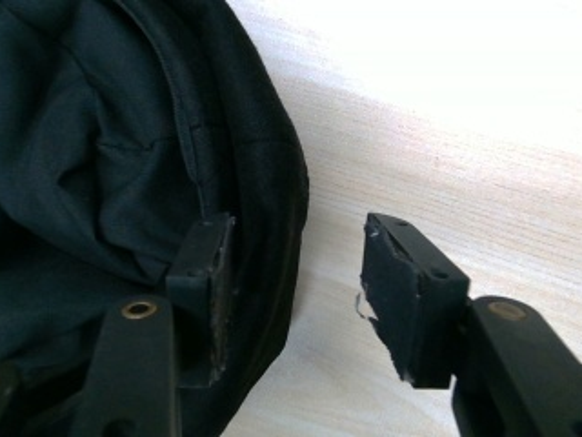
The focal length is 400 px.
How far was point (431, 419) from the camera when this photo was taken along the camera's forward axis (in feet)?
0.600

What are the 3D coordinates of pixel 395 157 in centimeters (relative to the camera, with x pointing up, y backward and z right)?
(2.7, -17.9, 4.6)

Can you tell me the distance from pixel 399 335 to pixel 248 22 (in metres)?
0.159

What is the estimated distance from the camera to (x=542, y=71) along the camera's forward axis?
6.56 inches

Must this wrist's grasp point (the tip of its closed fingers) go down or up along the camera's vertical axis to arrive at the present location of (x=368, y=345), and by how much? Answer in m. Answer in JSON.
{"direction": "down", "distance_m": 0.052}

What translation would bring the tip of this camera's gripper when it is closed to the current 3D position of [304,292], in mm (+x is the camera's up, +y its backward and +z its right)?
(-28, -76, 5)

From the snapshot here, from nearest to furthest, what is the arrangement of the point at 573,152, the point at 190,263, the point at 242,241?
the point at 190,263, the point at 242,241, the point at 573,152

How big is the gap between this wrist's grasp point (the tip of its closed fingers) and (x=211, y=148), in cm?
3.9

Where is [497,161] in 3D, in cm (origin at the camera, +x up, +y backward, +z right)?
(2.4, -17.2, 8.6)

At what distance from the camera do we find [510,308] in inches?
2.81

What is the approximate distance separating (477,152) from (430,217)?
34 millimetres

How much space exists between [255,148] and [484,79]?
0.109 metres

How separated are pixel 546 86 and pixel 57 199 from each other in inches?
7.70

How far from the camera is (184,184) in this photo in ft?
0.453

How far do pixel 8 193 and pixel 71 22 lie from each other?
0.068 metres

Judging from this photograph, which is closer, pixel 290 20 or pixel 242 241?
pixel 242 241

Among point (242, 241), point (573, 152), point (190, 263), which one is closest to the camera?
point (190, 263)

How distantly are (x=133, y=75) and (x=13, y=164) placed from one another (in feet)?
0.188

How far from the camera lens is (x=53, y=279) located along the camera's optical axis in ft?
0.478

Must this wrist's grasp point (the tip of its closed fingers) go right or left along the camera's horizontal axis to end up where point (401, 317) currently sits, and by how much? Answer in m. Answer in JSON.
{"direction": "right", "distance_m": 0.021}

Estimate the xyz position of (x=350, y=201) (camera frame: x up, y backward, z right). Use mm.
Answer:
(8, -183, 27)

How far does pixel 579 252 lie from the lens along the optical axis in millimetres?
170

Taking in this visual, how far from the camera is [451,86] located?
6.78 inches

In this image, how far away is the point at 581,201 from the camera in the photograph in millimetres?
169

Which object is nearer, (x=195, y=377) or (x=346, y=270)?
(x=195, y=377)

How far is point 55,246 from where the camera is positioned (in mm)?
151

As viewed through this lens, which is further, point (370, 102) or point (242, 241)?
point (370, 102)
